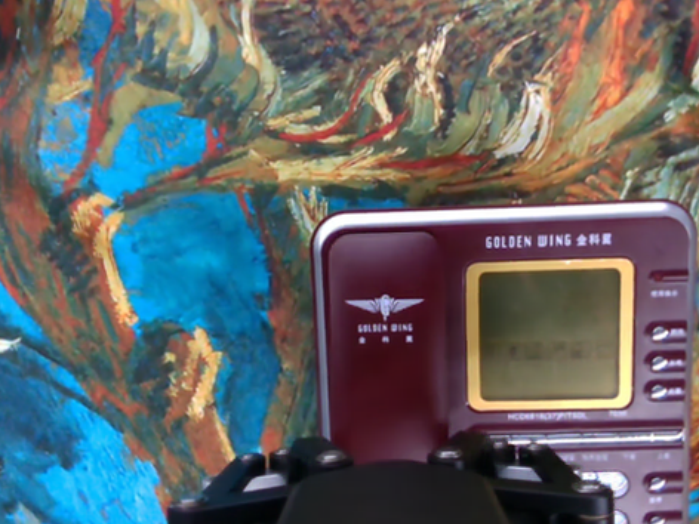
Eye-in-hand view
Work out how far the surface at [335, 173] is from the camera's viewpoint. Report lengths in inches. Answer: 14.2
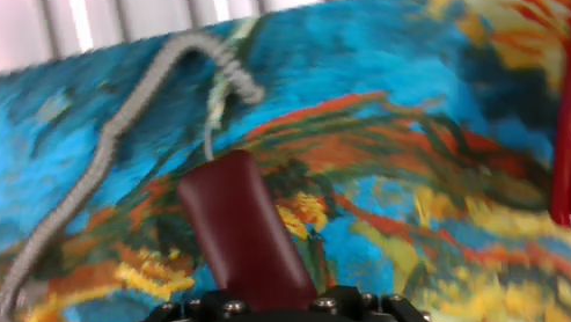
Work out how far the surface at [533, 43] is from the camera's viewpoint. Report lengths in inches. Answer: 12.7
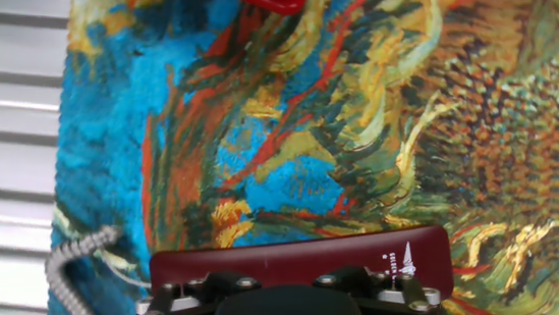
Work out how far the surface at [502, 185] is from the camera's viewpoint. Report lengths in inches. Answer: 11.9
